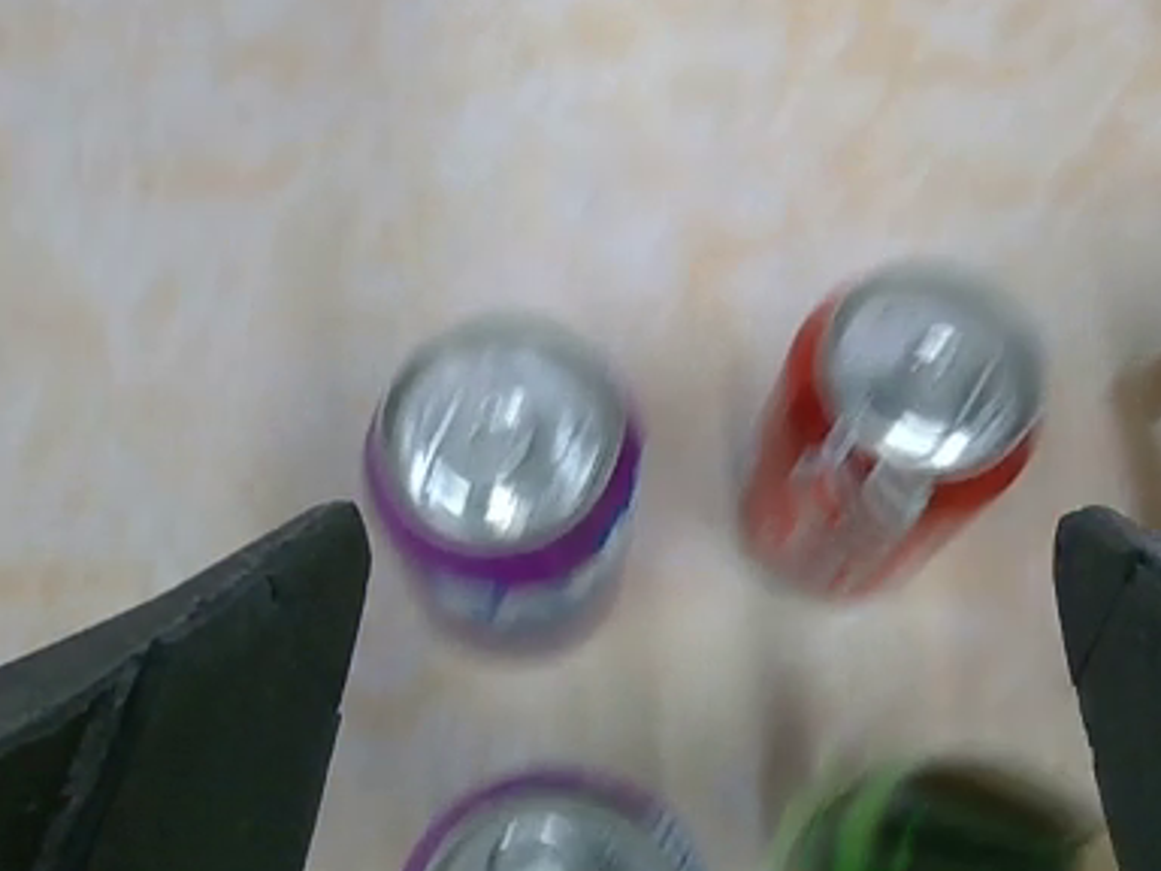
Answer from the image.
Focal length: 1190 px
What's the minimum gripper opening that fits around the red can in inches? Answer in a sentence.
The width of the red can is 2.4 inches.
